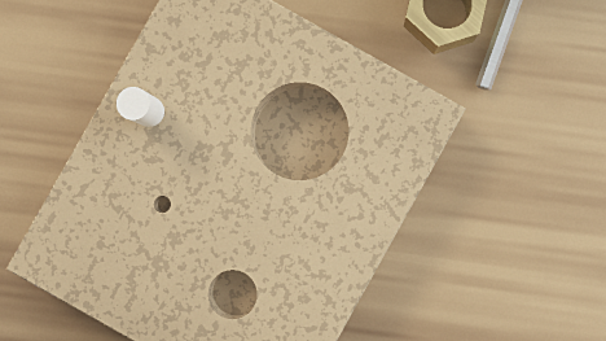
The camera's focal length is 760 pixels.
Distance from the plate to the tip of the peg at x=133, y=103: 0.7 inches
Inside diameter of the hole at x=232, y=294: 0.6 inches
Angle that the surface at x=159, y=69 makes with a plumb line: 90 deg
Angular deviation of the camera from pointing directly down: 5 deg
